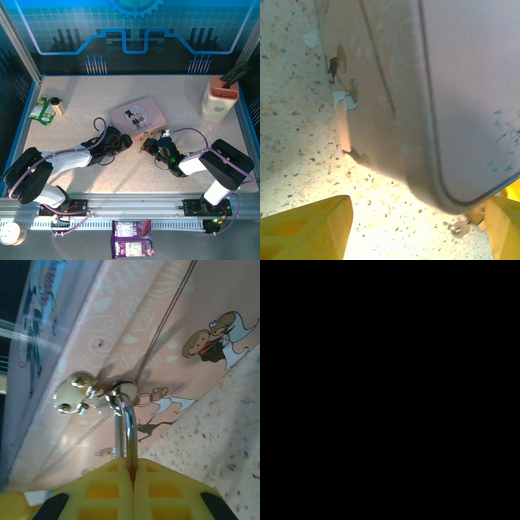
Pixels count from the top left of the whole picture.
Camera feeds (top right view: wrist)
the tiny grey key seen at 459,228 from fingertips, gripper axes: 3.8 centimetres right, 9.7 centimetres down, 6.5 centimetres forward.
